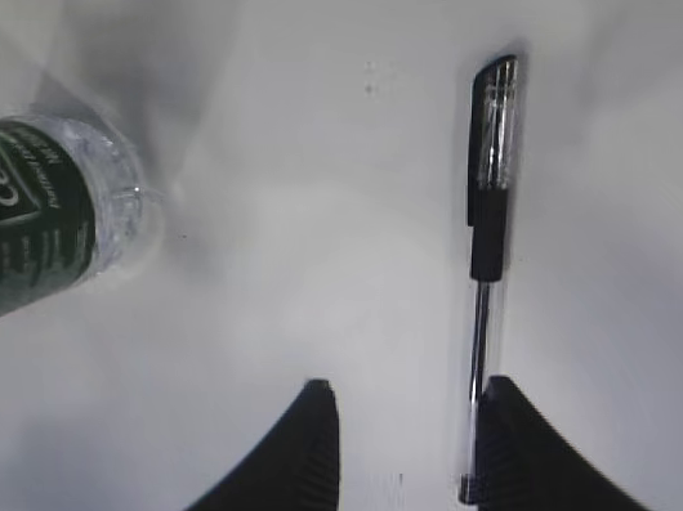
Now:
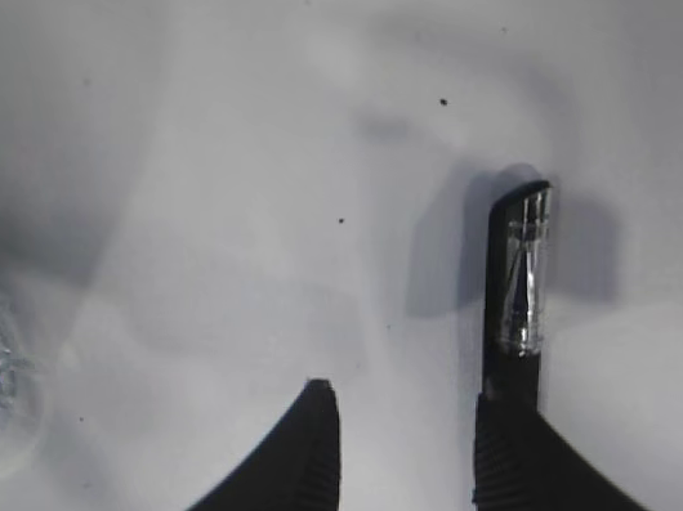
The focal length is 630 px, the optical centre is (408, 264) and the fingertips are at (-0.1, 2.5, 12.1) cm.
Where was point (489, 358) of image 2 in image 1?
[471, 192]
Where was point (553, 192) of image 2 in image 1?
[520, 60]
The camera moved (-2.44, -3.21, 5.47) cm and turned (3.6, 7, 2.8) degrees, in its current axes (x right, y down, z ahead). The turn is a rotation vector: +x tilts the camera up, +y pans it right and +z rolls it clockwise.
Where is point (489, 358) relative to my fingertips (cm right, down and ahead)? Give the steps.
In image 1: (471, 192)
Lens distortion: small
Corrected for the turn = (471, 192) rotated by (-3.6, -7, -2.8) degrees = (391, 231)
Disparity in y = 231 − 358 = -127 px
Pixels from centre = 231 − 264 = -33 px
Depth = (focal length × move down − pixels from centre × move ahead) / disparity = (630 × (-3.21) − (-33) × 5.47) / (-127) = (-2022.3 − (-180.51)) / (-127) = -1841.79 / (-127) = 14.5 cm
Right of the camera = (x − centre x) × depth / focal length = (489 − 408) × 14.5 / 630 = 1.9 cm
Down from the camera = (y − centre y) × depth / focal length = (358 − 264) × 14.5 / 630 = 2.2 cm
Offset = (right, down, depth) − fingertips = (1.9, 2.2, 14.5) − (-0.1, 2.5, 12.1) = (2.0, -0.3, 2.4) cm
Is that point where the fingertips would close? no
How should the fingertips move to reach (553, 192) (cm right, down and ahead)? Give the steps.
In image 1: (520, 60)
Lens distortion: small
Corrected for the turn = (520, 60) rotated by (-3.6, -7, -2.8) degrees = (432, 102)
Disparity in x = 432 − 553 = -121 px
Pixels from centre = 432 − 408 = 24 px
Depth = (focal length × move right − pixels from centre × move ahead) / disparity = (630 × (-2.44) − 24 × 5.47) / (-121) = (-1537.2 − 131.28) / (-121) = -1668.48 / (-121) = 13.8 cm
Right of the camera = (x − centre x) × depth / focal length = (553 − 408) × 13.8 / 630 = 3.2 cm
Down from the camera = (y − centre y) × depth / focal length = (192 − 264) × 13.8 / 630 = -1.6 cm
Offset = (right, down, depth) − fingertips = (3.2, -1.6, 13.8) − (-0.1, 2.5, 12.1) = (3.3, -4.1, 1.7) cm
Is that point where the fingertips would close? no
